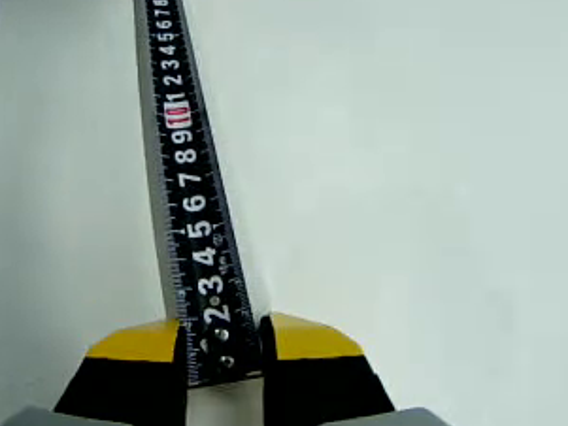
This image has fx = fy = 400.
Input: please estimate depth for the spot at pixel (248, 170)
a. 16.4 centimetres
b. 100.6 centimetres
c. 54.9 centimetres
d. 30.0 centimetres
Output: a. 16.4 centimetres
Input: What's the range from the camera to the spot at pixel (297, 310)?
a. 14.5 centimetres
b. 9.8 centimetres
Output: a. 14.5 centimetres
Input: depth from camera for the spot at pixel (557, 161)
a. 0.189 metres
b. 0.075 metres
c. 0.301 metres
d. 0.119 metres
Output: a. 0.189 metres
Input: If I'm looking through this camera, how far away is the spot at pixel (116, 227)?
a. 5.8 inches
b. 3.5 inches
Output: a. 5.8 inches
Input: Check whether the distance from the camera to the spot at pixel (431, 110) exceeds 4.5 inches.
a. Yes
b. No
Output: a. Yes
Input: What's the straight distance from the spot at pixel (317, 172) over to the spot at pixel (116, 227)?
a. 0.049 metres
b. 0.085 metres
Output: b. 0.085 metres
